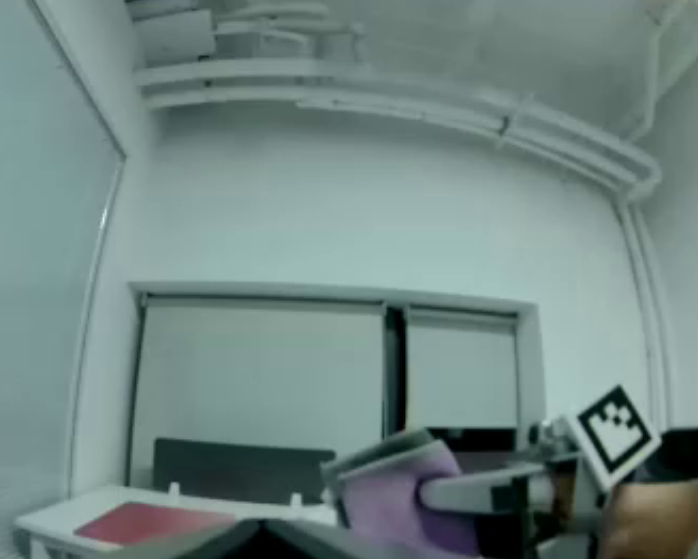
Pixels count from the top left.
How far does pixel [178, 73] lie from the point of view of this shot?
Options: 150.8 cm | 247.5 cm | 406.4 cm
150.8 cm
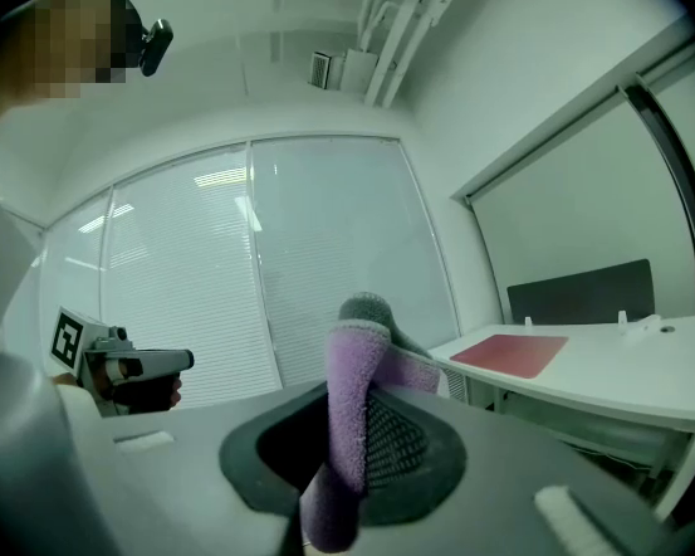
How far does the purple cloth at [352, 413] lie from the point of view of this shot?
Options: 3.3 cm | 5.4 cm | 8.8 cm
8.8 cm
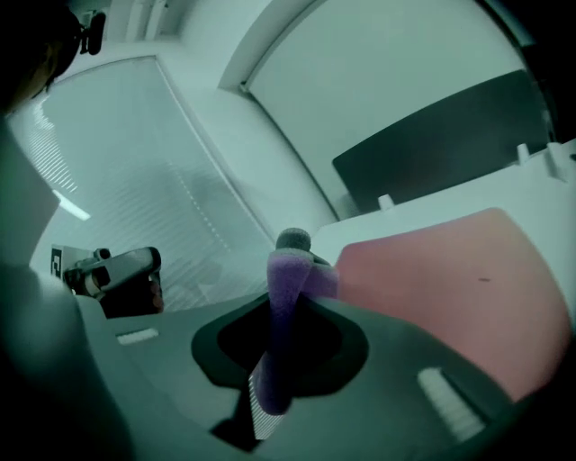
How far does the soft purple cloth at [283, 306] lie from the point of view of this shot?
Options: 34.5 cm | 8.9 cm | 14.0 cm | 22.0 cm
8.9 cm
